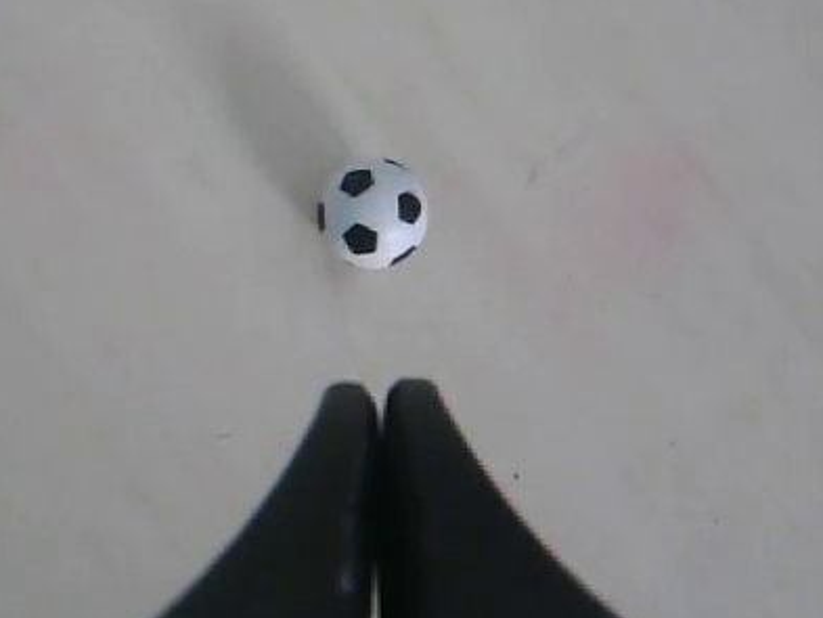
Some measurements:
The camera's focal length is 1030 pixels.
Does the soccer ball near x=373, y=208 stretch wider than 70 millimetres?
No.

